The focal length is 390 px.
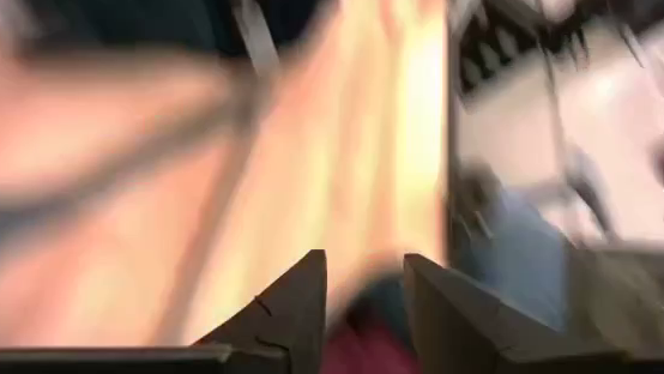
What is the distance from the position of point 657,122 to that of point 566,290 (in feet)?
11.300

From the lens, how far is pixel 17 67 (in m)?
0.263

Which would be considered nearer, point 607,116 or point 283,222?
point 283,222

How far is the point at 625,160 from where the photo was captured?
2.647 m

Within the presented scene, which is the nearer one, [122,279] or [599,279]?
[122,279]

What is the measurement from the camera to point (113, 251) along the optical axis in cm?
25.0

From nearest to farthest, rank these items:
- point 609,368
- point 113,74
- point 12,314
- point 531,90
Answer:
1. point 609,368
2. point 12,314
3. point 113,74
4. point 531,90

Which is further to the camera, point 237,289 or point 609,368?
point 237,289

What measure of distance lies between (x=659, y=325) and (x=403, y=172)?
495 millimetres

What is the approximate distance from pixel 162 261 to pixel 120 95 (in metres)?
0.131

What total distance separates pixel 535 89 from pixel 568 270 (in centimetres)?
200.8

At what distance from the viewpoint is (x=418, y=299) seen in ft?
0.298

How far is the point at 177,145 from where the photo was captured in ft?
0.981

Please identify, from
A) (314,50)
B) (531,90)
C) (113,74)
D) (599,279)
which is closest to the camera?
(113,74)

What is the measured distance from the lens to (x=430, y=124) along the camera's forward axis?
1.542 ft

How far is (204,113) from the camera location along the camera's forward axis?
0.321m

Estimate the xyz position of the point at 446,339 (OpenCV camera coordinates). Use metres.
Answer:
(0.023, 0.030, 0.076)

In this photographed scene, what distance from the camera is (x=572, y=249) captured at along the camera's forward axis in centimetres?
77.8

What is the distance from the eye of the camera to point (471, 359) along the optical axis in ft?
0.216

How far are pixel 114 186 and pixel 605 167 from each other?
2913 mm

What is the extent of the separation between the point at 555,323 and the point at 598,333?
0.216ft

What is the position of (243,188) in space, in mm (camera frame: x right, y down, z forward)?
(-71, 2, 313)

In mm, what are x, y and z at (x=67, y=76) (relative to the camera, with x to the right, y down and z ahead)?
(-189, -79, 277)
